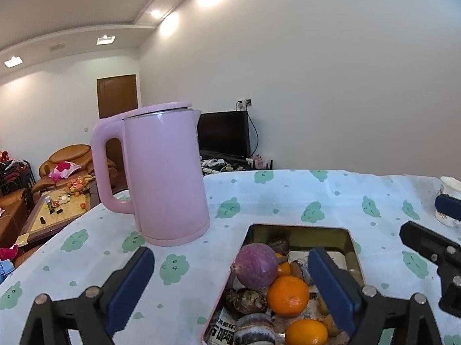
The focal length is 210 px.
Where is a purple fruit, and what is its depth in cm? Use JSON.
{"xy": [255, 264], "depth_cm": 19.3}
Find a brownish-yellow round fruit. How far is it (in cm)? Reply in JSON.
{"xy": [307, 335], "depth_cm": 13.6}
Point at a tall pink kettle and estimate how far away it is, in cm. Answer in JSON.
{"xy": [167, 203], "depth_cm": 30.8}
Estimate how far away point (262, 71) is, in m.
1.555
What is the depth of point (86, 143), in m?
3.212
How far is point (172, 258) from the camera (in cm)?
29.3
